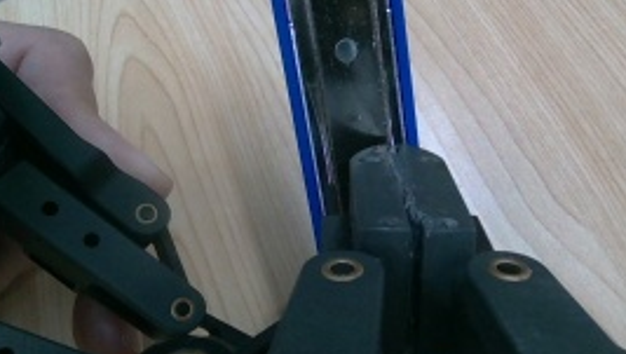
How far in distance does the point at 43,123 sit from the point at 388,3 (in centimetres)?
7.2

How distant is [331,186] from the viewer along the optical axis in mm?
109

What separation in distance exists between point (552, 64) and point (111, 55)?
18.5 cm

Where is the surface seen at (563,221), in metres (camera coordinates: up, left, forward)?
(-0.015, -0.084, 0.165)

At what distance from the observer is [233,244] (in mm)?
176

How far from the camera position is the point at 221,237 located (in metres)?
0.18

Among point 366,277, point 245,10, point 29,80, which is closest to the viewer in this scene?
point 366,277

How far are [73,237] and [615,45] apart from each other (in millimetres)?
206

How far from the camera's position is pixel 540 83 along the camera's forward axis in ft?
0.64

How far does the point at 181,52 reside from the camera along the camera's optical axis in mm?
222

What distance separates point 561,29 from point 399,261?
0.17m

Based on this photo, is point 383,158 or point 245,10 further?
point 245,10

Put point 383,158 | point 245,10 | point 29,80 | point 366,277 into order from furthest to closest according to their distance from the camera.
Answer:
point 245,10
point 29,80
point 383,158
point 366,277

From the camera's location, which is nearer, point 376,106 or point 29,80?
point 376,106

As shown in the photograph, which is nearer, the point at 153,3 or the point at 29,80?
the point at 29,80

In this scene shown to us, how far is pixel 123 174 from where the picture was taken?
0.11 meters

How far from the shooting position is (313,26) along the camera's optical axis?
0.10 metres

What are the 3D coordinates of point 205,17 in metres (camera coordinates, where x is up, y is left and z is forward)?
(0.071, 0.048, 0.230)

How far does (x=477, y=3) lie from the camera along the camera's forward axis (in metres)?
0.22

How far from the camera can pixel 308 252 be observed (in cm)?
17.2

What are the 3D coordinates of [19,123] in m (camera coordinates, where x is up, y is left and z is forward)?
(0.011, 0.057, 0.103)

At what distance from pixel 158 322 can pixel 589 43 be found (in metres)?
0.19

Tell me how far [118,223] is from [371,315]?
71 millimetres
